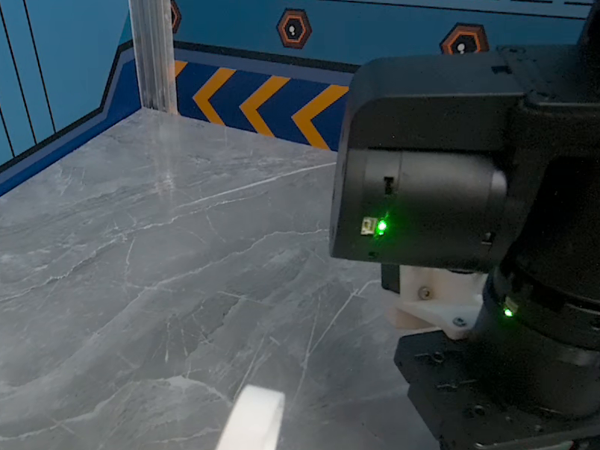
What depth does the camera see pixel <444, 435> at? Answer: Estimated at 9.1 inches.
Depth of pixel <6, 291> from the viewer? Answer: That's 16.1 inches.
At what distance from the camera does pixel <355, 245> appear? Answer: Pixel <355, 245> sits about 7.6 inches away.
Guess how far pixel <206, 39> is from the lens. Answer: Depth: 28.9 inches.
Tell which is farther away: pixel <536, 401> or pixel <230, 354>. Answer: It's pixel <230, 354>.
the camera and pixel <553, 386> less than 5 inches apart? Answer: no
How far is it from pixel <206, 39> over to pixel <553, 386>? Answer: Estimated: 25.1 inches.
